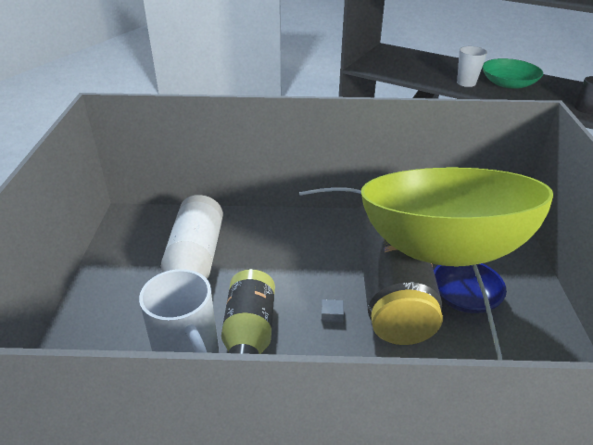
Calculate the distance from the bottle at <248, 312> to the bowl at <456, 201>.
272 mm
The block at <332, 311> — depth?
572 mm
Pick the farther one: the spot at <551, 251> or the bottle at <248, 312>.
The spot at <551, 251>
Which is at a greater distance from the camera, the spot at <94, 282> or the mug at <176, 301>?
The spot at <94, 282>
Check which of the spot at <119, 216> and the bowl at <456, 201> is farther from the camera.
The spot at <119, 216>
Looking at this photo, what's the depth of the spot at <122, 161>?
707 mm
